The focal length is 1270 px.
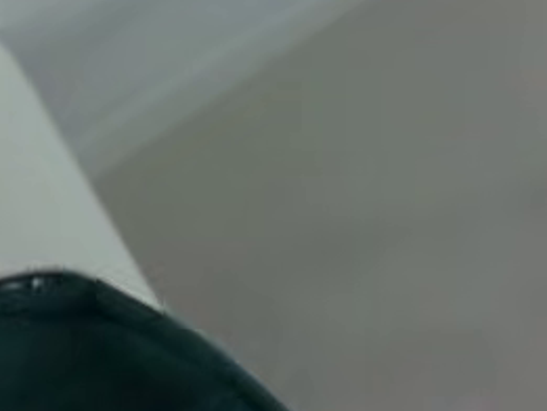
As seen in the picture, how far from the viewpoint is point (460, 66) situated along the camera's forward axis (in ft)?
5.063

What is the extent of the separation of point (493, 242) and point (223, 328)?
1.190 feet

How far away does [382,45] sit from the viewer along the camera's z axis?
5.087 ft

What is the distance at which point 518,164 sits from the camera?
155.6 centimetres

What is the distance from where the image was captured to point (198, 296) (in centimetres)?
167.4

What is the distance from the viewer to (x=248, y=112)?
62.87 inches

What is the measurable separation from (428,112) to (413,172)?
0.252 ft

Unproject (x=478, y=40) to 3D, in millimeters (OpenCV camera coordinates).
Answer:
(240, -195, 1533)

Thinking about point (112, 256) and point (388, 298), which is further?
point (388, 298)

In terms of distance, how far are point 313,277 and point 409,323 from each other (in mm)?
131

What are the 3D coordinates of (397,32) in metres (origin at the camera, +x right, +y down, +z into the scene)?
(0.147, -0.208, 1.545)

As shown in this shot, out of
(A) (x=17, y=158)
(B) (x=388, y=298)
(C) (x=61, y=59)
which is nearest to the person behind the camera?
(A) (x=17, y=158)

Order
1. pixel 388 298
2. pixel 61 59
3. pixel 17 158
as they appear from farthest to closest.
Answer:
pixel 388 298 → pixel 61 59 → pixel 17 158

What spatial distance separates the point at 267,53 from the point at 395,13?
0.166 meters

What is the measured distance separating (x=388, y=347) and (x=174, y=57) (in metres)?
0.580

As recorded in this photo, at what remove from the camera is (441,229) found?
62.53 inches

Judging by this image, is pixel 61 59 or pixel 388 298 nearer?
pixel 61 59

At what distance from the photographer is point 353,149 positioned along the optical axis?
5.202ft

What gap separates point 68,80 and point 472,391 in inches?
31.09

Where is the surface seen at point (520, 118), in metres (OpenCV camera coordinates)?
(0.290, -0.103, 1.544)

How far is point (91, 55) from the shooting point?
3.316ft

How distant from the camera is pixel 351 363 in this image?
1.650m
